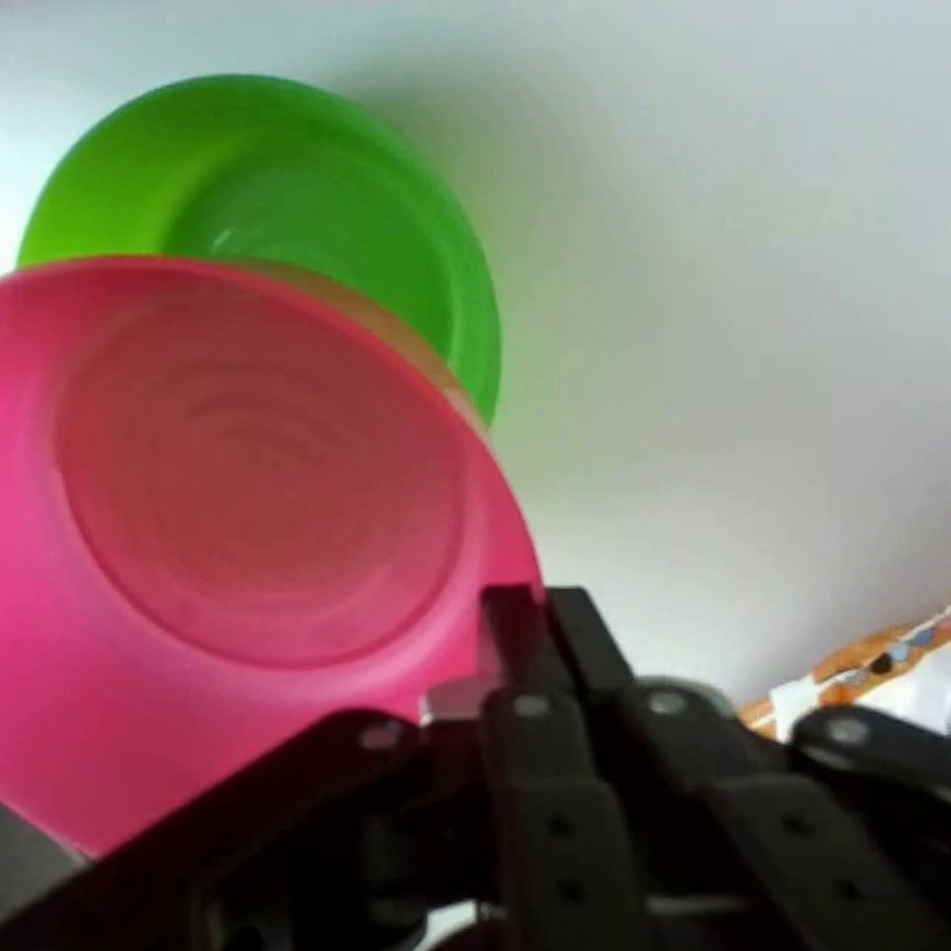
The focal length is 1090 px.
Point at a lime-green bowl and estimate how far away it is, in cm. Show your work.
Position in the image: (243, 168)
Endpoints: (75, 145), (492, 285)
Size in the image = sqrt((492 - 75)^2 + (285 - 145)^2) = 440 px
Real size: about 10.1 cm
Depth = focal length * real size / size in the image = 1090 * 10.1 / 440 = 25.0 cm
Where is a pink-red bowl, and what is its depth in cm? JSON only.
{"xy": [184, 520], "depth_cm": 21.0}
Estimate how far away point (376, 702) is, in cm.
21.4
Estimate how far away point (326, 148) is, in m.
0.262
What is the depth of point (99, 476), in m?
0.205
